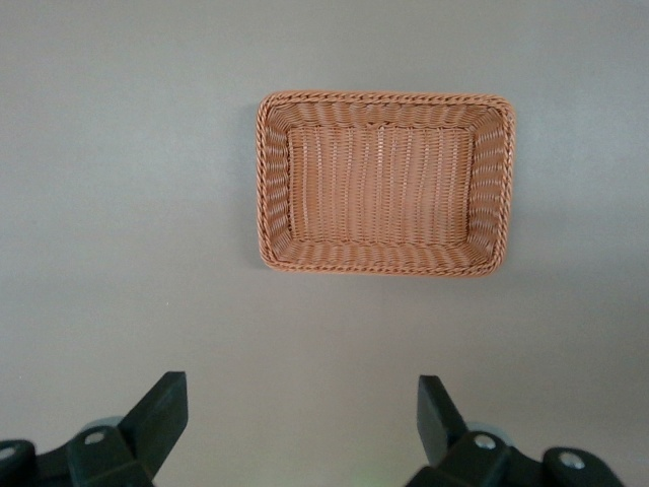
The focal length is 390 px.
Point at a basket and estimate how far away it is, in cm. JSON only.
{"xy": [379, 183], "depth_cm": 59.3}
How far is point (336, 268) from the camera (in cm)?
55.8
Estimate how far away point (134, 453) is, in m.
0.113
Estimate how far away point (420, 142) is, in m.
0.579
